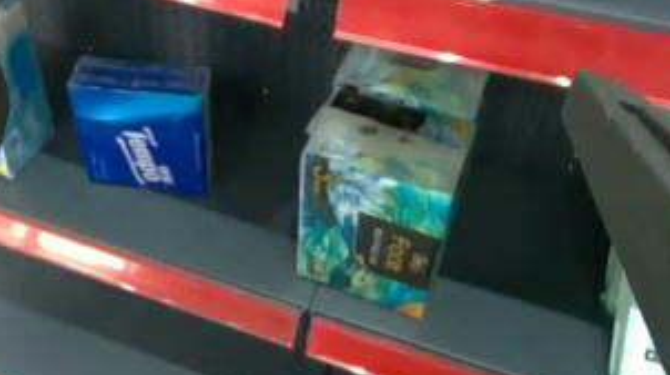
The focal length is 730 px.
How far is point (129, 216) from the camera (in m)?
0.85
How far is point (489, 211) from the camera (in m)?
0.83
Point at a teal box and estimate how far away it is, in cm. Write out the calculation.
Position in the image: (378, 171)
Opposite edges: (299, 191), (446, 233)
Span in pixels = √((446 − 299)² + (233 − 191)²) = 153 px
Actual span ≈ 13.5 cm
Distance from the camera = focal length × actual span ÷ span in pixels = 730 × 13.5 ÷ 153 = 64.4 cm
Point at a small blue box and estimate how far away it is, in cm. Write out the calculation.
Position in the image: (140, 100)
Opposite edges: (77, 119), (207, 131)
Span in pixels = √((207 − 77)² + (131 − 119)²) = 131 px
Actual span ≈ 14.8 cm
Distance from the camera = focal length × actual span ÷ span in pixels = 730 × 14.8 ÷ 131 = 82.5 cm
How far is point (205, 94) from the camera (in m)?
0.78
